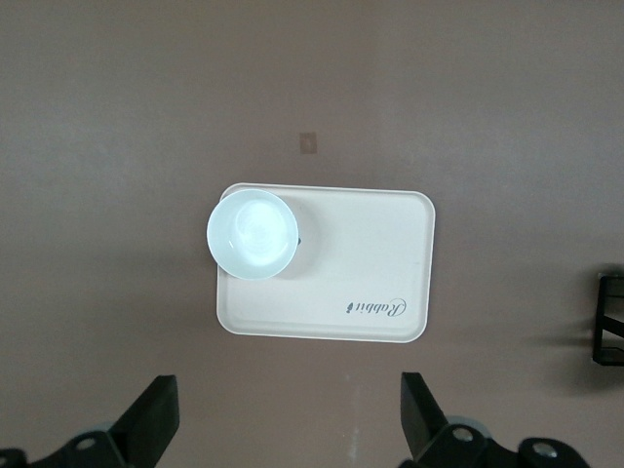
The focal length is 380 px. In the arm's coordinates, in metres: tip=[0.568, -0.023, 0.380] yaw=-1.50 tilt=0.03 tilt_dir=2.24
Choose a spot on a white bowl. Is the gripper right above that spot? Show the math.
White bowl: pixel (252, 233)
Where the gripper would land: (315, 252)
Gap right in the picture ≈ -0.088 m
Gap up in the picture ≈ 0.031 m
Picture right, in the arm's axes = (cos(yaw), sin(yaw)) = (cos(-1.50), sin(-1.50)) = (0.071, -0.997)
Picture up, in the arm's axes = (-sin(yaw), cos(yaw)) = (0.997, 0.071)
Move = gap right · picture right + gap up · picture up = -0.088 · (0.071, -0.997) + 0.031 · (0.997, 0.071) = (0.025, 0.090) m
Goal = tip + move = (0.568, -0.023) + (0.025, 0.090) = (0.593, 0.067) m
Distance to move = √(0.025² + 0.090²) = 0.093 m
Lined up (within 0.02 m)? 0.093 ≥ 0.02, so no
